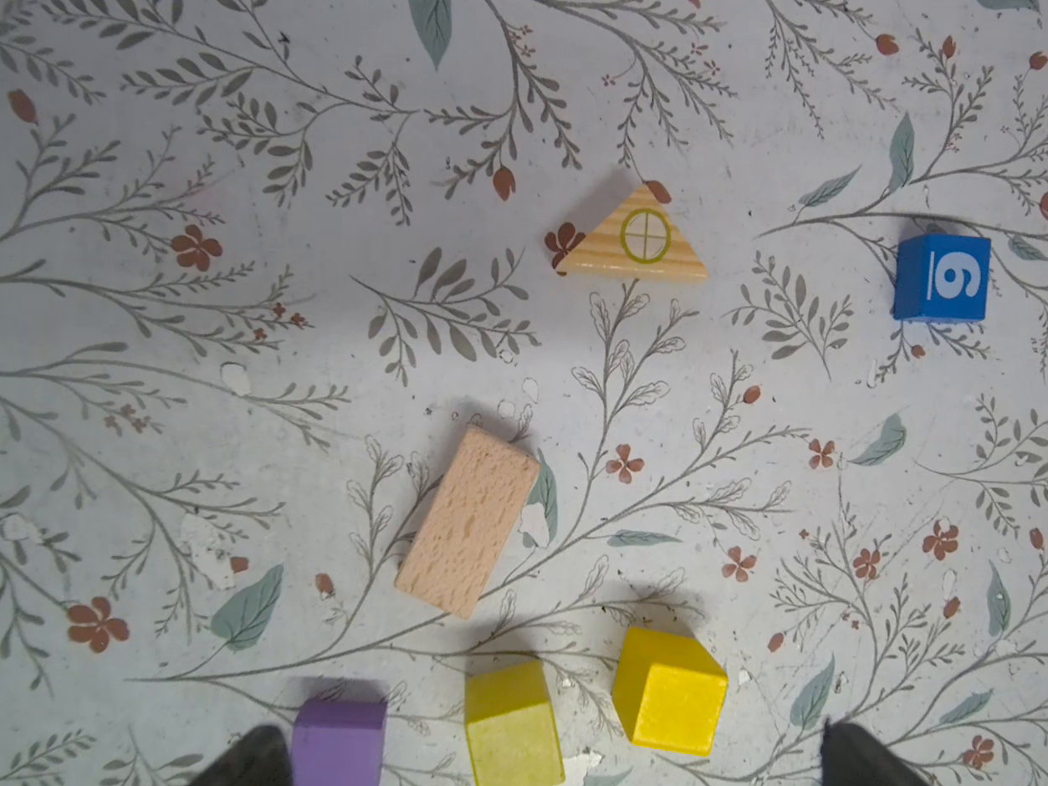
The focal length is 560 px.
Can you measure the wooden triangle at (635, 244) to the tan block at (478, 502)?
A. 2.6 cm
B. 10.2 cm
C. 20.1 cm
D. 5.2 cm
B.
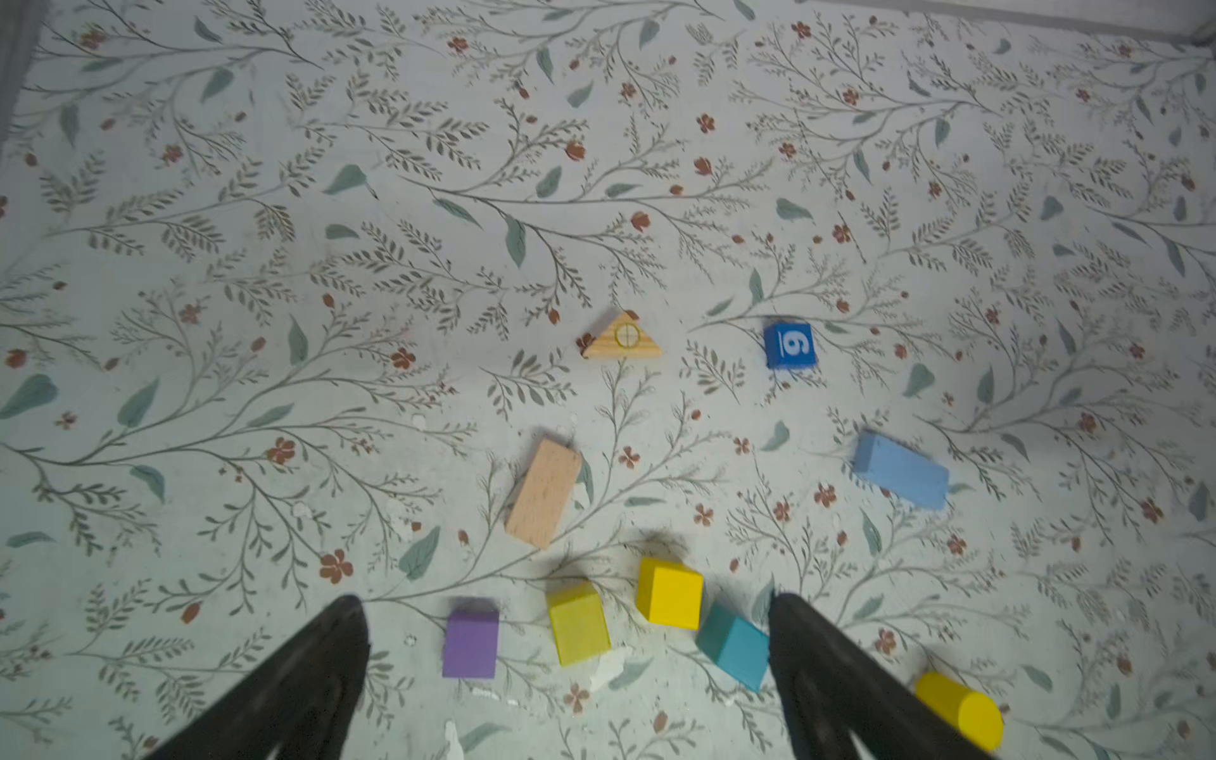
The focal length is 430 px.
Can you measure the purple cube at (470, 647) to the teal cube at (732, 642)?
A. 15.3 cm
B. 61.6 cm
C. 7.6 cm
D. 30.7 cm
A.
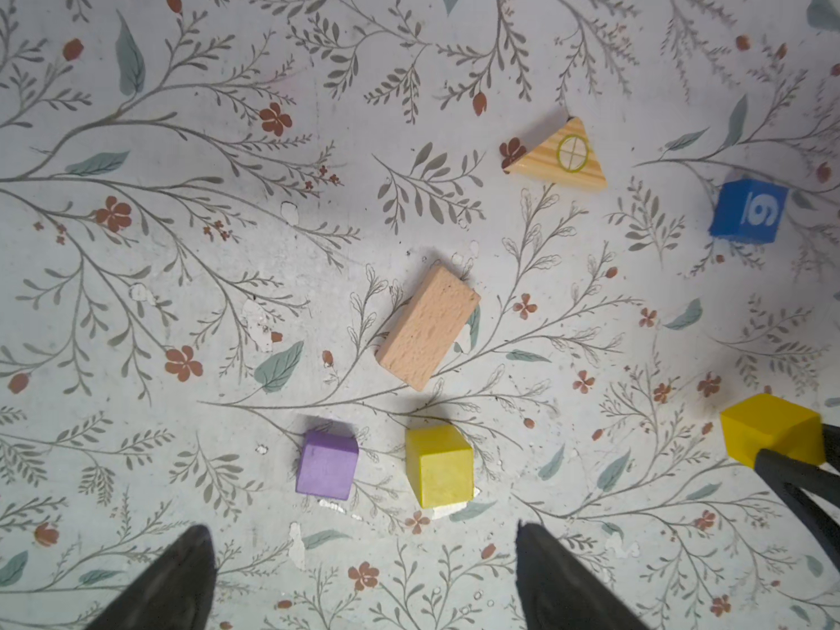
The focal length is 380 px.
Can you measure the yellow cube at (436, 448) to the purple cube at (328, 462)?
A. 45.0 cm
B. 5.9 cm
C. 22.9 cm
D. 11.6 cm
B.
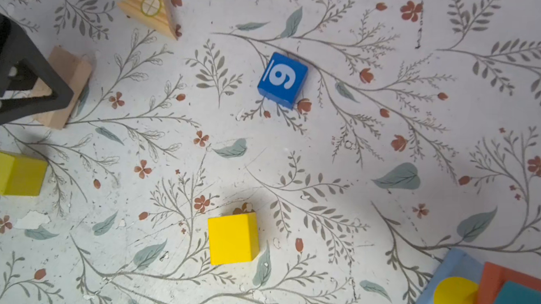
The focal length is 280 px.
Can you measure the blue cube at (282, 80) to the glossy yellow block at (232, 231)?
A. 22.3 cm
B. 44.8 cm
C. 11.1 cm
C.
